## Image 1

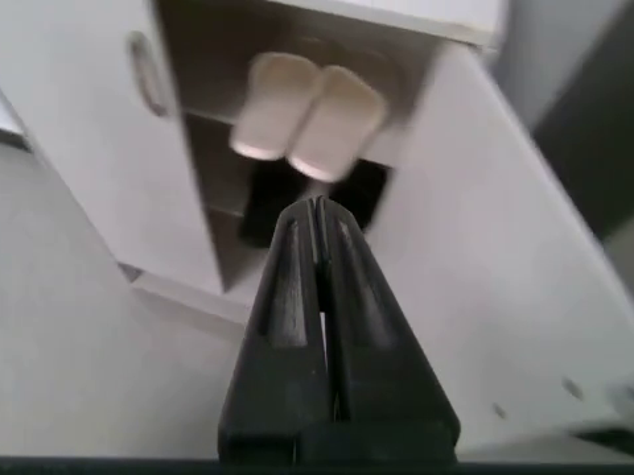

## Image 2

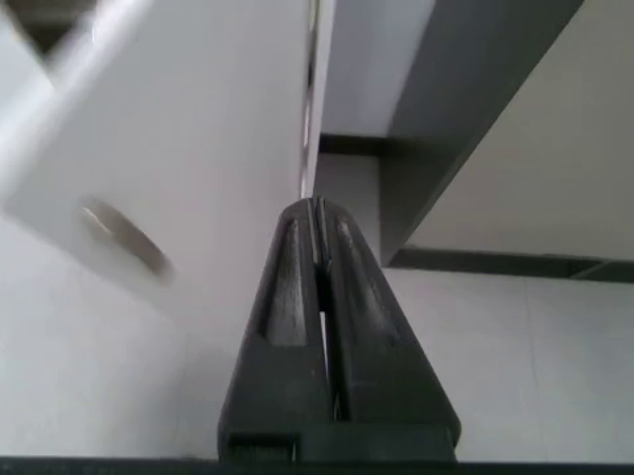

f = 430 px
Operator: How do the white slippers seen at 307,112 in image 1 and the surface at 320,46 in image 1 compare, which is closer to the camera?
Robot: white slippers seen at 307,112 in image 1
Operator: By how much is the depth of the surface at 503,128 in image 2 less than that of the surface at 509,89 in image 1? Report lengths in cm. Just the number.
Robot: 22.0
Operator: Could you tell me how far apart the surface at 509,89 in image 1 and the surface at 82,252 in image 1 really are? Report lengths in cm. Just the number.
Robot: 105.8
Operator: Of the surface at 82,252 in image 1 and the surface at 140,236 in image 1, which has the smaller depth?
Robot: surface at 140,236 in image 1
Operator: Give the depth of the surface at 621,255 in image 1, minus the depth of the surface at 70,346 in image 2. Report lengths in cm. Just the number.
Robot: -38.8
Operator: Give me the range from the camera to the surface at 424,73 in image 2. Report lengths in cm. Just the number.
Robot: 73.9
